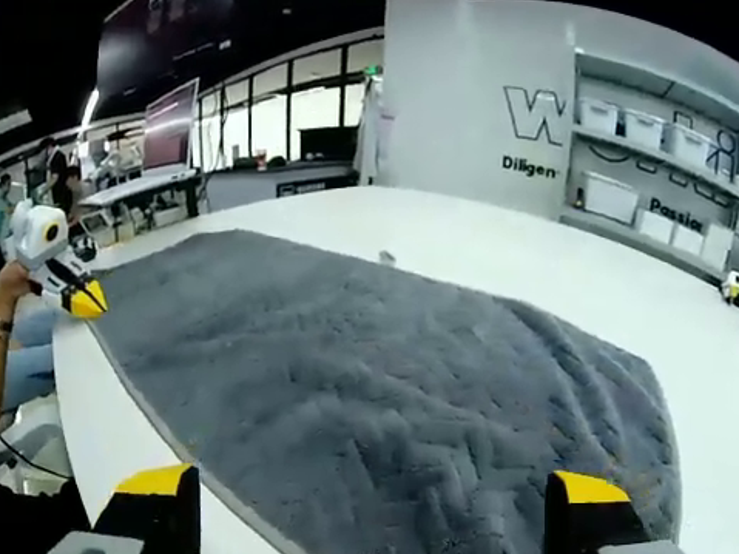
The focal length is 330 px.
Q: Is it pixel (x=97, y=338) or pixel (x=312, y=266) that's farther from the camera?
A: pixel (x=312, y=266)
Q: depth from camera for pixel (x=306, y=466)
A: 0.148 m
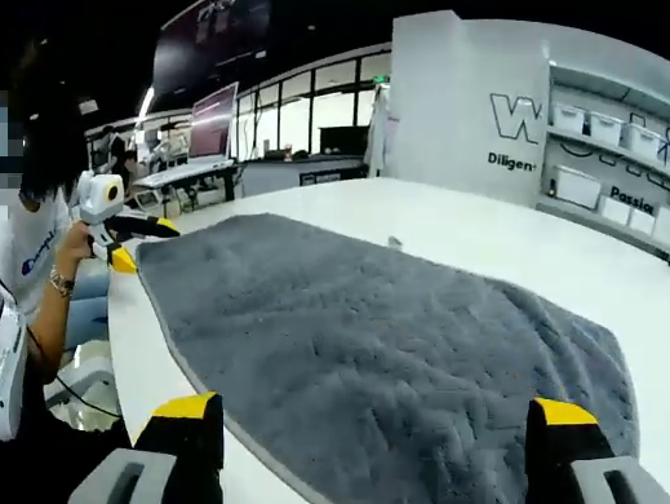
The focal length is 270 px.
Q: Is it pixel (x=460, y=118) or pixel (x=288, y=85) that's farther from the camera?
A: pixel (x=288, y=85)
Q: depth from camera for pixel (x=464, y=109)
A: 2.236 m
